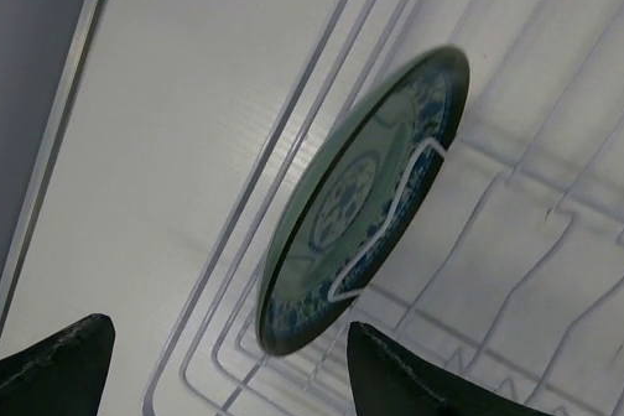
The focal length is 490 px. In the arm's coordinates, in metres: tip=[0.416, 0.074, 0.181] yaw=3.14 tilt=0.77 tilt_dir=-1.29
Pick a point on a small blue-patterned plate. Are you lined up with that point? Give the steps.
Small blue-patterned plate: pixel (435, 82)
Where the gripper would land if lowered straight down: (253, 308)
Offset right in the picture ≈ 0.062 m
Offset up in the picture ≈ 0.084 m
Picture right, in the arm's axes = (cos(yaw), sin(yaw)) = (cos(3.14), sin(3.14)) = (-1.000, 0.002)
Picture up, in the arm's axes = (-sin(yaw), cos(yaw)) = (-0.002, -1.000)
Move = offset right × picture right + offset up × picture up = 0.062 × (-1.000, 0.002) + 0.084 × (-0.002, -1.000) = (-0.062, -0.084) m
New position = tip + move = (0.416, 0.074) + (-0.062, -0.084) = (0.354, -0.010) m
Length of the move = √((-0.062)² + (-0.084)²) = 0.104 m
Lined up (within 0.02 m)? 0.104 ≥ 0.02, so no
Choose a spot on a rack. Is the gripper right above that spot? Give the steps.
Rack: pixel (509, 284)
Where the gripper would land if lowered straight down: (253, 308)
Offset right in the picture ≈ 0.117 m
Offset up in the picture ≈ -0.006 m, after correcting for the viewing angle (in raw pixels, the point is above the landing spot)
Picture right, in the arm's axes = (cos(yaw), sin(yaw)) = (cos(3.14), sin(3.14)) = (-1.000, 0.002)
Picture up, in the arm's axes = (-sin(yaw), cos(yaw)) = (-0.002, -1.000)
Move = offset right × picture right + offset up × picture up = 0.117 × (-1.000, 0.002) + (-0.006) × (-0.002, -1.000) = (-0.117, 0.006) m
New position = tip + move = (0.416, 0.074) + (-0.117, 0.006) = (0.299, 0.080) m
Length of the move = √((-0.117)² + 0.006²) = 0.117 m
Lined up (within 0.02 m)? 0.117 ≥ 0.02, so no
